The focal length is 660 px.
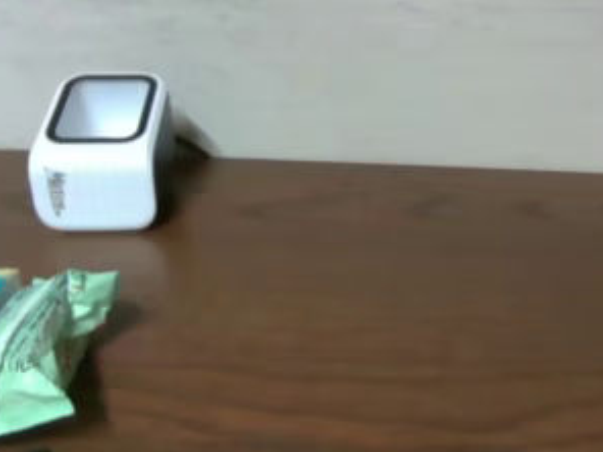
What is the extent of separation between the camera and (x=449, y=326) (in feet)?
1.263

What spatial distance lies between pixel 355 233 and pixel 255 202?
0.305 feet

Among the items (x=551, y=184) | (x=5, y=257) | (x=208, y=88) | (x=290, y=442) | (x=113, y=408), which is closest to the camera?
(x=290, y=442)

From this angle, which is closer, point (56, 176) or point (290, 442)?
point (290, 442)

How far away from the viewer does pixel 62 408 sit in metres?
0.312

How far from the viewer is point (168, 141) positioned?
0.543 meters

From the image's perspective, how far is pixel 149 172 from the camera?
48.3cm

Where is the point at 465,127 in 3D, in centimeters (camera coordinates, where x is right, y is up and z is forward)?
(14.4, 8.6, 56.8)

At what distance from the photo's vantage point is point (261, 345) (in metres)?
0.381

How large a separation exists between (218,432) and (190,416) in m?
0.020

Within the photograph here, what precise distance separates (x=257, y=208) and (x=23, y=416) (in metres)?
0.258

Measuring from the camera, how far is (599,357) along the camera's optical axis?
351 millimetres

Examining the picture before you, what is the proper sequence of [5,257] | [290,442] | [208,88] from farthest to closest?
1. [208,88]
2. [5,257]
3. [290,442]

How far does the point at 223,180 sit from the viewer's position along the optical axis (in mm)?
582

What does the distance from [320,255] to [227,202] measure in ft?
0.370

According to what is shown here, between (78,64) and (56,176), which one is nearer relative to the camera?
(56,176)

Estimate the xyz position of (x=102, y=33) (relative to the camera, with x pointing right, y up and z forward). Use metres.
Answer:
(-0.163, 0.160, 0.590)

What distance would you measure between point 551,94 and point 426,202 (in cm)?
14.3

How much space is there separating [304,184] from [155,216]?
130 mm

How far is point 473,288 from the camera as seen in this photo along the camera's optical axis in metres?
0.418

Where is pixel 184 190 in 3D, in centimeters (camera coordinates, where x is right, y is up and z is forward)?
(-9.4, 2.9, 56.9)

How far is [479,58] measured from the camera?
21.17 inches

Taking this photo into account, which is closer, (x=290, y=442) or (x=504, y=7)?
(x=290, y=442)
